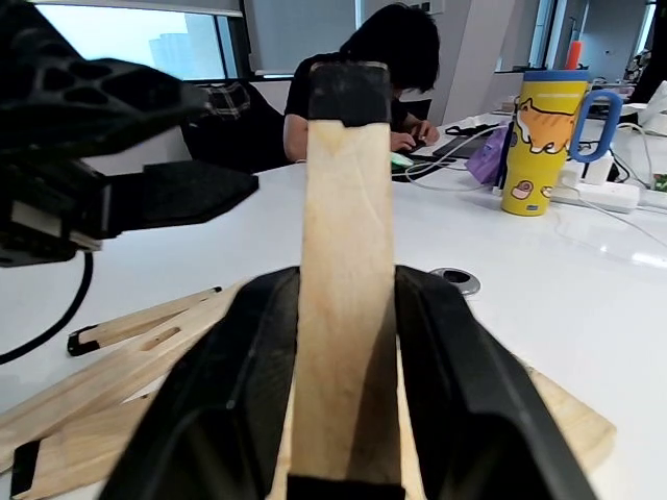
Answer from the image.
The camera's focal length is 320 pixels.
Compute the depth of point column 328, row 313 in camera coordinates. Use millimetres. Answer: It's roughly 87 mm from the lens.
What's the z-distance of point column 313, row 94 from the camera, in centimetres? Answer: It's roughly 10.6 cm from the lens.
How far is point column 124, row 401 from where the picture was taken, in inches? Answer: Somewhere near 8.8 in.
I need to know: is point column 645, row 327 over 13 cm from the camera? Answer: yep
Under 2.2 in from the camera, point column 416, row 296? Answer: nope
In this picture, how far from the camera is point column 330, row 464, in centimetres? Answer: Approximately 7.6 cm.
